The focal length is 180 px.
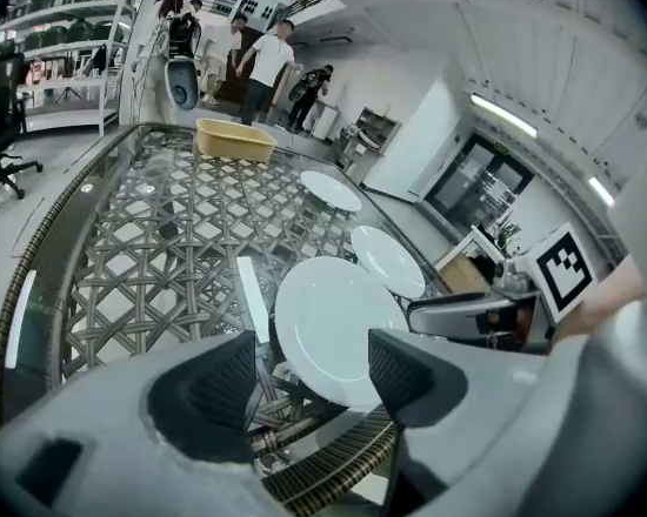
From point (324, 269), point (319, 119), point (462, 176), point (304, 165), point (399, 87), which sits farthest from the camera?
point (462, 176)

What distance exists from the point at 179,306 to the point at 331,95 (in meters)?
4.931

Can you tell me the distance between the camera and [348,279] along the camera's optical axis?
8.12 inches

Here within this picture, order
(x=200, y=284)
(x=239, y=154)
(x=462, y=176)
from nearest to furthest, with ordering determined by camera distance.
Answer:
(x=200, y=284) → (x=239, y=154) → (x=462, y=176)

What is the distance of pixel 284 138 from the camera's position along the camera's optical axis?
2549 millimetres

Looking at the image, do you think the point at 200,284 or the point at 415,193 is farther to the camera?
the point at 415,193

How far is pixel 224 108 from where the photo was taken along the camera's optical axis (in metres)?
2.045

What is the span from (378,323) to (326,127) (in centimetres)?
415.3

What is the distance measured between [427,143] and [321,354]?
4199 mm

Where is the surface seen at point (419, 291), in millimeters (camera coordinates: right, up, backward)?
(152, -55, -263)

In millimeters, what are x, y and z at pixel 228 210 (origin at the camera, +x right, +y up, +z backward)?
(-128, 63, -215)

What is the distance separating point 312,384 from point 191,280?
134 millimetres

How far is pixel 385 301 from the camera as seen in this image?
0.683 ft

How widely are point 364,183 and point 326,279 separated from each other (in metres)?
3.308

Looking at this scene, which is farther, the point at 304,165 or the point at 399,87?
the point at 399,87

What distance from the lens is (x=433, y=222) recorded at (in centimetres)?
418.2

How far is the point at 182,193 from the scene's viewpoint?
0.189 meters

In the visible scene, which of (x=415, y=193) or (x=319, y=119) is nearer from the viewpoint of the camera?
(x=319, y=119)

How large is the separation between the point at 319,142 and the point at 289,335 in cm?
369.3

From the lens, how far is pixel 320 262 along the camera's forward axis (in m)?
0.198

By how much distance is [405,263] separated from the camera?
0.317 m

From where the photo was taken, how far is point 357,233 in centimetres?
29.5

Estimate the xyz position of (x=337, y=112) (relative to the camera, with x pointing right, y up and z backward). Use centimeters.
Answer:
(31.4, 303.9, -299.0)
